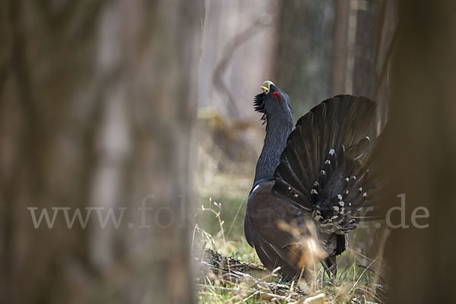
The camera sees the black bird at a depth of 193.2cm.
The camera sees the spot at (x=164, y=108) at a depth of 110.0cm.
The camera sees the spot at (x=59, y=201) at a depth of 108.1cm.
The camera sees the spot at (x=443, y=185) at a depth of 107.3cm.
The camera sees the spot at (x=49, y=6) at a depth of 107.8cm.
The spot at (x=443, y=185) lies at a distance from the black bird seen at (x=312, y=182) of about 86.4cm.
